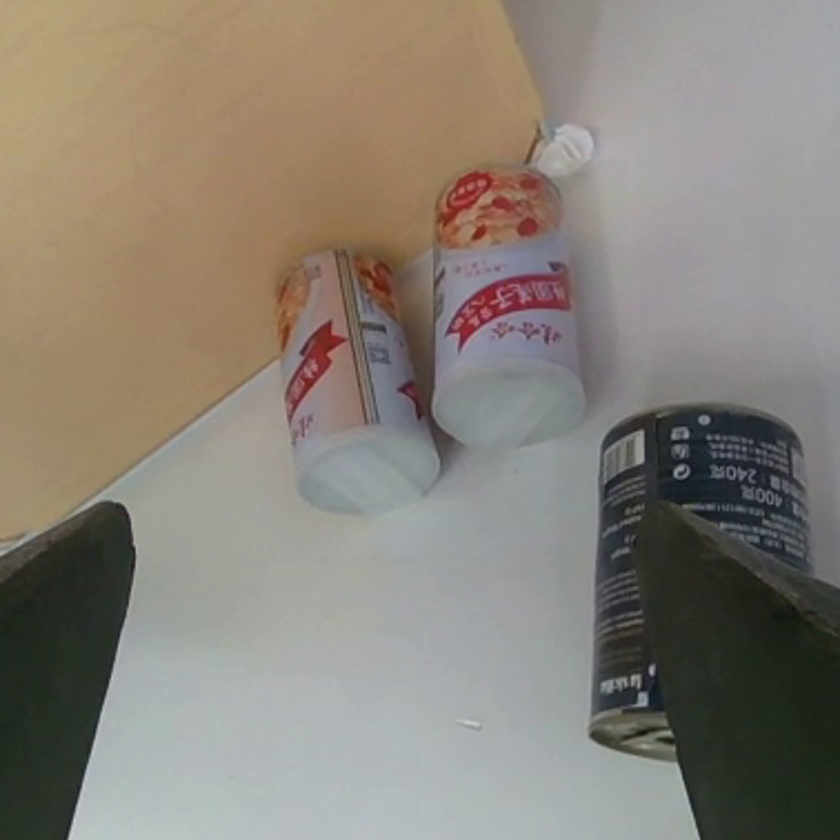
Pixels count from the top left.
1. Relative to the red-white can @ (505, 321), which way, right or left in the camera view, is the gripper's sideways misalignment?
Left
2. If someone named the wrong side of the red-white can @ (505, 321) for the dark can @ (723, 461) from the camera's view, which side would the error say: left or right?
Left
